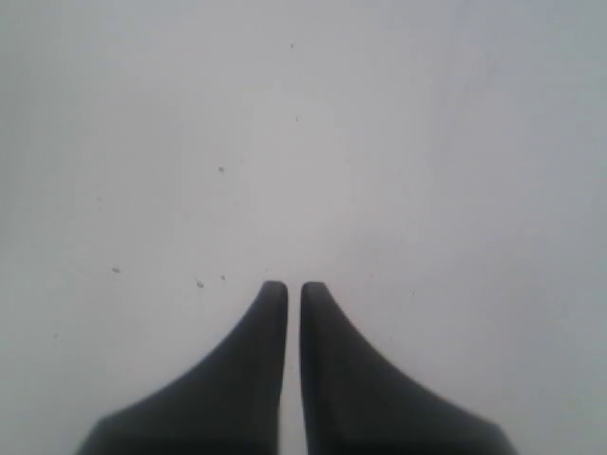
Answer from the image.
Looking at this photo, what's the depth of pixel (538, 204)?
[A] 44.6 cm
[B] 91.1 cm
A
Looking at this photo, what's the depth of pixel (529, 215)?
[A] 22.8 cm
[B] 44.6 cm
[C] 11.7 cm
B
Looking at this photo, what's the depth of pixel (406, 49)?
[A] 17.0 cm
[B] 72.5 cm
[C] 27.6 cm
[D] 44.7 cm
D
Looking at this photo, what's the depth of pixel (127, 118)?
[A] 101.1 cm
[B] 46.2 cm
B
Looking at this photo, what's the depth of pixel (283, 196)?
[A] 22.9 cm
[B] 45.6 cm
B
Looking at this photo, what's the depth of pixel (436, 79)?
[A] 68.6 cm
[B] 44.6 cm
B
